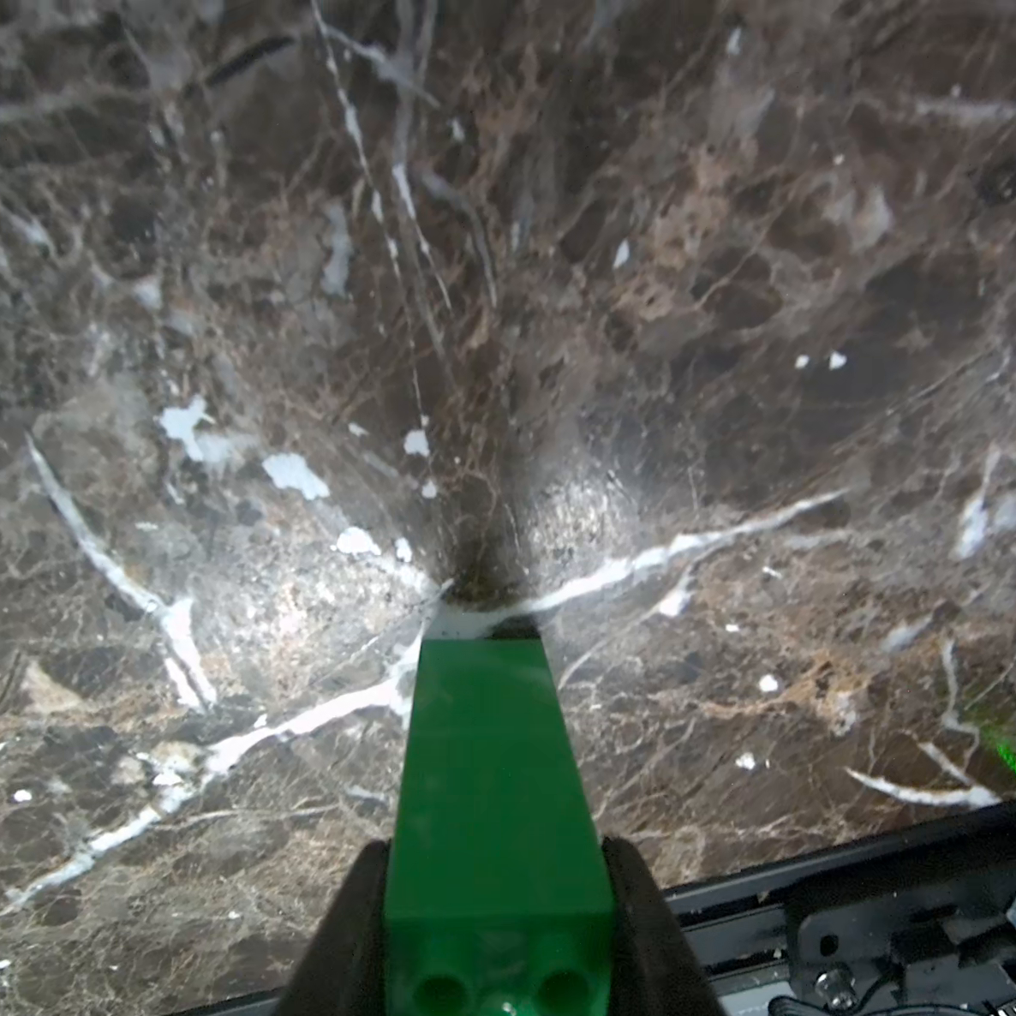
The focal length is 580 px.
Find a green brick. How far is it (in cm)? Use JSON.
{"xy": [498, 880], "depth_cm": 7.8}
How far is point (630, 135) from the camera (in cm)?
10.9
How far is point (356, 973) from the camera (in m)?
0.07
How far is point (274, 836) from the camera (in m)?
0.17
